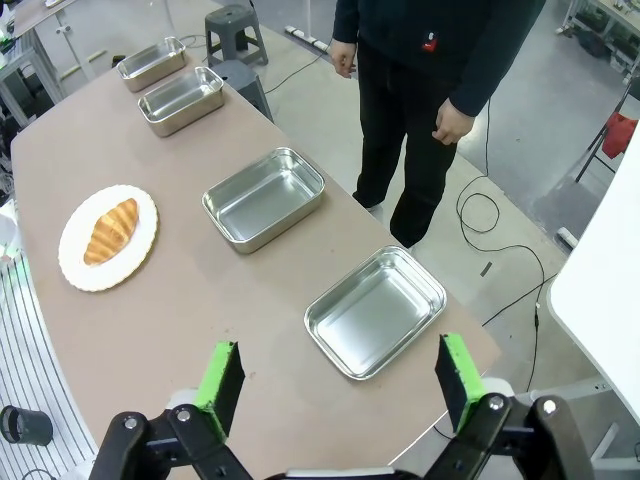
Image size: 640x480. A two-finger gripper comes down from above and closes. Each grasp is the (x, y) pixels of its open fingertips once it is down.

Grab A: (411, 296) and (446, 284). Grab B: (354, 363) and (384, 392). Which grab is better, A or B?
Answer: A

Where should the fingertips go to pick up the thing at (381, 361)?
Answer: [[394, 334], [412, 350]]

